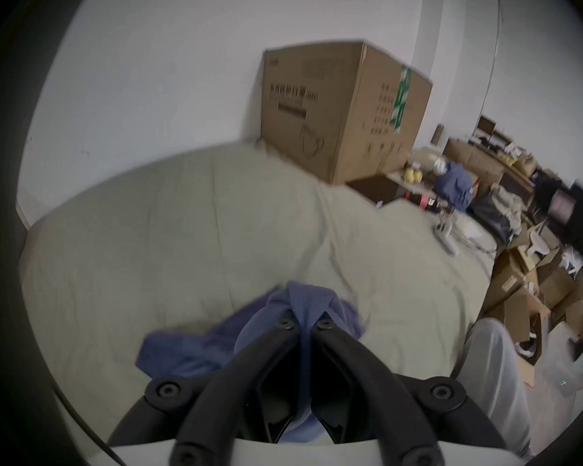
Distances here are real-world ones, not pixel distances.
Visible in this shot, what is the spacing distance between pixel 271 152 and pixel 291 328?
853mm

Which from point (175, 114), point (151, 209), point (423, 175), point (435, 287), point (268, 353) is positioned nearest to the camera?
point (268, 353)

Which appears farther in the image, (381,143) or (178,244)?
(381,143)

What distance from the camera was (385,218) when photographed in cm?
54.6

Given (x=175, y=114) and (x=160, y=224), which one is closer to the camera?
(x=160, y=224)

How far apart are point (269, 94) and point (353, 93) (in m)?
0.52

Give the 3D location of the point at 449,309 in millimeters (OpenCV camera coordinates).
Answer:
(361, 183, 327)

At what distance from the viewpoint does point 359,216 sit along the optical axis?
539mm

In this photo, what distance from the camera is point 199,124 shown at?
78.1 cm

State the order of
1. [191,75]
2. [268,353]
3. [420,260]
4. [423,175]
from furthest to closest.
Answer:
[423,175], [191,75], [420,260], [268,353]

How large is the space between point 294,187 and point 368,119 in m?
0.33

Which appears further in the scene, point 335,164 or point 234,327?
point 335,164

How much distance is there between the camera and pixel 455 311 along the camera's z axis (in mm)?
322

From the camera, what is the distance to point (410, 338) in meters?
0.29

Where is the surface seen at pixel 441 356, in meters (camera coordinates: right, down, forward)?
(0.288, 0.249, 0.253)

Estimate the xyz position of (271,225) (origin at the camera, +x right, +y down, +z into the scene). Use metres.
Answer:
(-0.051, -0.020, 0.483)

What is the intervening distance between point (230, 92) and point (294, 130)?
1.350 feet

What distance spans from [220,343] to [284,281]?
0.559 ft

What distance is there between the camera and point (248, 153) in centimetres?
80.7

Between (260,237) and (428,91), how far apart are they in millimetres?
945

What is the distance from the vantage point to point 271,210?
52.8 cm

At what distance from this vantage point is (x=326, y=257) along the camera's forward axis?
0.42 metres

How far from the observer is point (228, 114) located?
2.717 feet
